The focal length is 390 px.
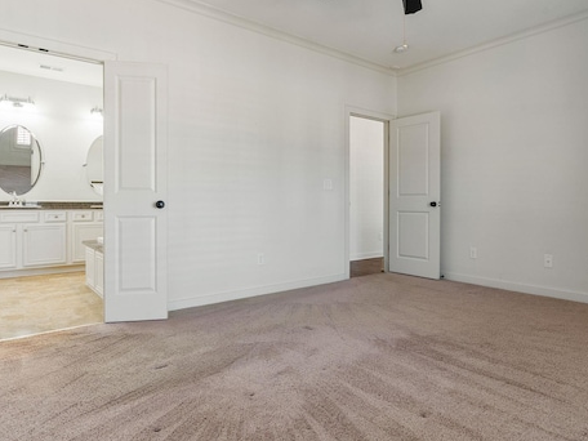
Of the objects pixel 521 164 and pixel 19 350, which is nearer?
pixel 19 350

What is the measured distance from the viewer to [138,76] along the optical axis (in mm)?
3291

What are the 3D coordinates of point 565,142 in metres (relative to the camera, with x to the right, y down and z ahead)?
(2.71, -0.78, 3.66)

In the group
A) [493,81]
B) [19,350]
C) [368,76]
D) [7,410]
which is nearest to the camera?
[7,410]

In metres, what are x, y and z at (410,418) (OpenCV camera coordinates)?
(0.52, 0.88, 1.73)

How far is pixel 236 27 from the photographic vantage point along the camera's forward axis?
3909 millimetres

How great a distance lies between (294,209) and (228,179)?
86 cm

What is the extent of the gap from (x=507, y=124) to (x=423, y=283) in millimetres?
2052

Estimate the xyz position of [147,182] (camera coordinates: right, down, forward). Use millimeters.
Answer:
(-1203, -320, 3357)

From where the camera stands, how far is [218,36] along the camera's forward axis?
3810 millimetres

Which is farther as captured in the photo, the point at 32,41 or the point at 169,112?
the point at 169,112

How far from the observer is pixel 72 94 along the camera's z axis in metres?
6.20

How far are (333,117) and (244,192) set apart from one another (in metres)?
1.53

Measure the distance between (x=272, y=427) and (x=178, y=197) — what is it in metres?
2.39

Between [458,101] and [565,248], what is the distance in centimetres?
209

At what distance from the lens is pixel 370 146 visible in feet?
22.8

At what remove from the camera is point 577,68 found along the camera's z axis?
3541mm

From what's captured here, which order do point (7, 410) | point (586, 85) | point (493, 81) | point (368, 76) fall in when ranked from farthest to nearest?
point (368, 76), point (493, 81), point (586, 85), point (7, 410)

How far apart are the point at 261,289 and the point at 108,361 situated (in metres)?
1.82

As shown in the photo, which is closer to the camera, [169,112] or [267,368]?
[267,368]

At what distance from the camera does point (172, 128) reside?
358 cm

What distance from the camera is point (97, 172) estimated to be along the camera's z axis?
6389mm

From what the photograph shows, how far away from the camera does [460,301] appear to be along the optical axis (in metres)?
3.75
